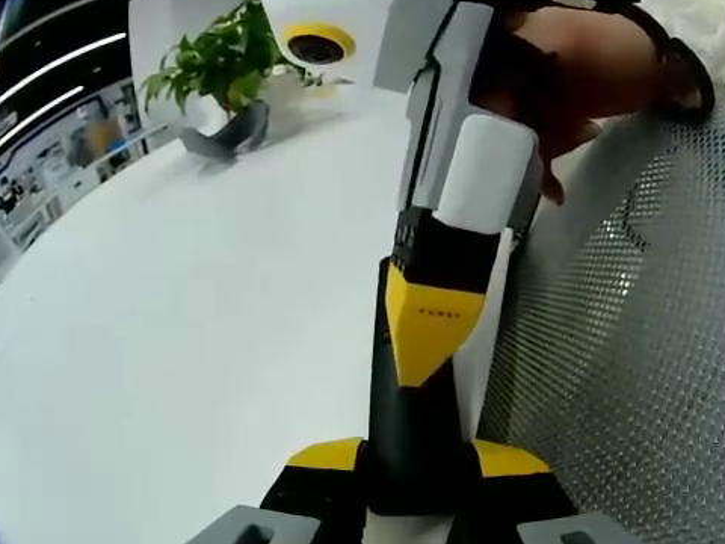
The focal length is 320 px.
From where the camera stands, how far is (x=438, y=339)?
96 mm

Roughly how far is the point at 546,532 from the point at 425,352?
0.066 m

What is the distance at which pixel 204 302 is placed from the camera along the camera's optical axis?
0.222 meters

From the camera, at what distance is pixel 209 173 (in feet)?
1.575

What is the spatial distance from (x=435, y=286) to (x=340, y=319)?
113 mm

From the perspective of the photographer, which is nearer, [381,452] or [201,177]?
[381,452]

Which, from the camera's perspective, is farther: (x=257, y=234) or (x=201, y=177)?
(x=201, y=177)

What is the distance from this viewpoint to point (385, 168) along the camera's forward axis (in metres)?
0.372

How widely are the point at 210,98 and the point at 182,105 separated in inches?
3.47

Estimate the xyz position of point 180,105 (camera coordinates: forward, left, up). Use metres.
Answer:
(0.551, 0.419, 0.358)

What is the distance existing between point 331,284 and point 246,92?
1.601ft

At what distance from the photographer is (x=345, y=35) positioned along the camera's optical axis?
89 mm

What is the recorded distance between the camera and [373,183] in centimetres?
34.0

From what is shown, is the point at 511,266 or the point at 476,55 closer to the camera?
the point at 476,55

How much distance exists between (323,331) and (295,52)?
14.6 cm

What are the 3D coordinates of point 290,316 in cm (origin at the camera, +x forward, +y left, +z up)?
(20.0, 4.6, -2.8)

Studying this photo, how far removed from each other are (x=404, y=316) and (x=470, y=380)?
73 millimetres

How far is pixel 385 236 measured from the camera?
255 mm

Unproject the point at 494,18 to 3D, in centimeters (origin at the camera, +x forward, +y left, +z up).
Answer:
(5.8, -3.0, 6.7)

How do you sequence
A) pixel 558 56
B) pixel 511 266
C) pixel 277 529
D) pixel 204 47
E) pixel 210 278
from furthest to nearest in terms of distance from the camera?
pixel 204 47, pixel 210 278, pixel 511 266, pixel 558 56, pixel 277 529

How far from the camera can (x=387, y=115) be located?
62.6 cm

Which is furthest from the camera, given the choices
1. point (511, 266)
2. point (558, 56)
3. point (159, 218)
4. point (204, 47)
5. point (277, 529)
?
point (204, 47)

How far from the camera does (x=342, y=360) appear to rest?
0.169 m
